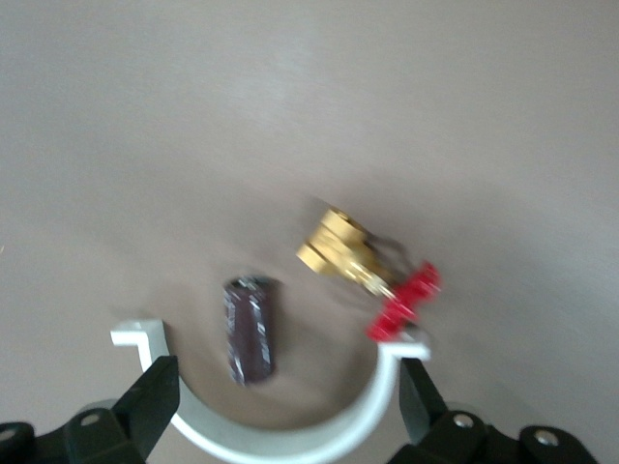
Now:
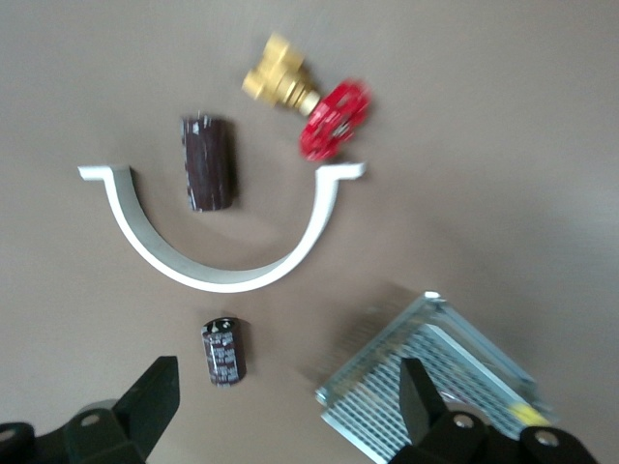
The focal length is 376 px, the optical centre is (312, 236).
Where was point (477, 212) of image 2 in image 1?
[550, 383]
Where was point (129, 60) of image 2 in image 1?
[169, 216]
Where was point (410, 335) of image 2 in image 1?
out of view
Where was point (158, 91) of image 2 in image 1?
[198, 248]
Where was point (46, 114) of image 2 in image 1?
[76, 265]
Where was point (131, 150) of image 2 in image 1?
[165, 304]
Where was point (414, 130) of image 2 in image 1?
[479, 298]
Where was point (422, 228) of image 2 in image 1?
[488, 397]
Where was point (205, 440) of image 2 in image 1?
out of view
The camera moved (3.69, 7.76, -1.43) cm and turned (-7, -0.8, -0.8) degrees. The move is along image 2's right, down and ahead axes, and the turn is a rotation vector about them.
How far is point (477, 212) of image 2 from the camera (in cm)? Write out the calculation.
Same point in image 1: (550, 383)
Lens distortion: small
Corrected for the turn = (550, 383) rotated by (7, 0.8, 0.8) degrees = (546, 336)
Disparity in y = 336 - 212 = 124 px
Pixels from centre = 336 - 236 = 100 px
Depth = (focal length * move down - pixels from centre * move ahead) / disparity = (376 * 7.76 - 100 * (-1.43)) / 124 = (2917.76 - (-143)) / 124 = 3060.76 / 124 = 24.7 cm
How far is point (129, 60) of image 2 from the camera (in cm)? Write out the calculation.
Same point in image 1: (169, 216)
Lens distortion: small
Corrected for the turn = (169, 216) rotated by (7, 0.8, 0.8) degrees = (174, 168)
Disparity in y = 168 - 60 = 108 px
Pixels from centre = 168 - 236 = -68 px
Depth = (focal length * move down - pixels from centre * move ahead) / disparity = (376 * 7.76 - (-68) * (-1.43)) / 108 = (2917.76 - 97.24) / 108 = 2820.52 / 108 = 26.1 cm
